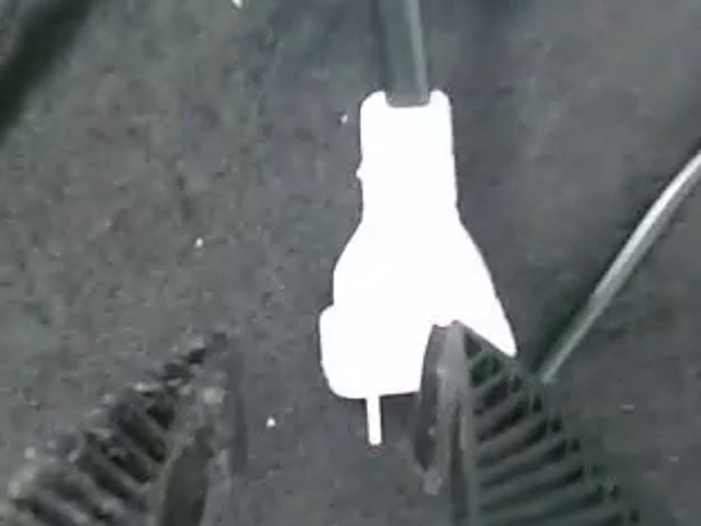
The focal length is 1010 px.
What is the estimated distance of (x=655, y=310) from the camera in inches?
5.56

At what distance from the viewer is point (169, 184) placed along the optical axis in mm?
132

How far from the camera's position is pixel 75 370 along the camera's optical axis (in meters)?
0.141

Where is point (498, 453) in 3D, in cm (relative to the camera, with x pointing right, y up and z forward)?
(1.5, -1.9, 10.4)

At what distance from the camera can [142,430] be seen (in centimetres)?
10.7

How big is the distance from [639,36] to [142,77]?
0.204 feet

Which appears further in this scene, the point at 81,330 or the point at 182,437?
the point at 81,330

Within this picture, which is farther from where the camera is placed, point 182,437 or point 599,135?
point 599,135

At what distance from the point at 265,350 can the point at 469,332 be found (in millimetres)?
34

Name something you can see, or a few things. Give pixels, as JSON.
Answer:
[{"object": "small white two-prong plug", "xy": [402, 267]}]

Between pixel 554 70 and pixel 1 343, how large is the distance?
8.2 cm

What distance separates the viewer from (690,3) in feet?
0.413

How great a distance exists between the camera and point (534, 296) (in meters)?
0.140

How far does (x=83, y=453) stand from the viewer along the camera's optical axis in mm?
102

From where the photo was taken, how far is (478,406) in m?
0.111

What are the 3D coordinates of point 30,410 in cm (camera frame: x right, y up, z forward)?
(-4.5, -2.1, 14.3)

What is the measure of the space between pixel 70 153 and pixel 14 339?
0.093 ft
